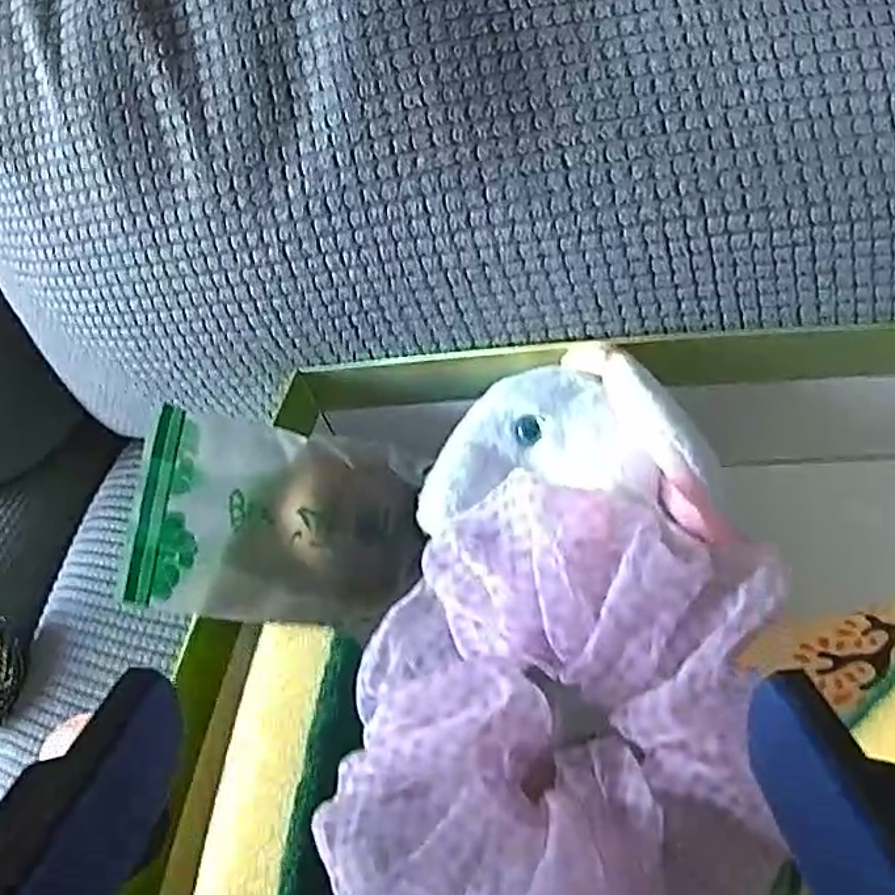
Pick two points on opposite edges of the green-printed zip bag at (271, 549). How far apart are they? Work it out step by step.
Actual size ≈ 6.1 cm
Endpoints: (259, 623), (292, 431)
Apparent size = √((292 - 259)² + (623 - 431)²) = 195 px
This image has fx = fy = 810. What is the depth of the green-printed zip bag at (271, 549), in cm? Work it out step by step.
Depth = focal length · actual size / apparent size = 810 · 6.1 / 195 = 25.3 cm
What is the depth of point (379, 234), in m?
0.25
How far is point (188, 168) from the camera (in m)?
0.25
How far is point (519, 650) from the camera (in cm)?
17.6
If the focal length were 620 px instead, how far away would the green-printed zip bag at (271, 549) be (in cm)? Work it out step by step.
Depth = focal length · actual size / apparent size = 620 · 6.1 / 195 = 19.4 cm
